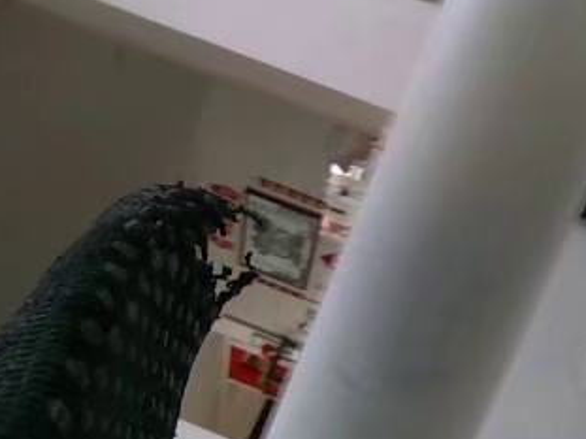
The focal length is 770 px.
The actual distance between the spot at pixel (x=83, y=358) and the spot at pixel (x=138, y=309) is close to 0.01 m.
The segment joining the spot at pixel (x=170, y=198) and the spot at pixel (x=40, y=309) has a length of 0.02 m.
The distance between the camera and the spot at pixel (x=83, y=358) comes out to 0.07 m.
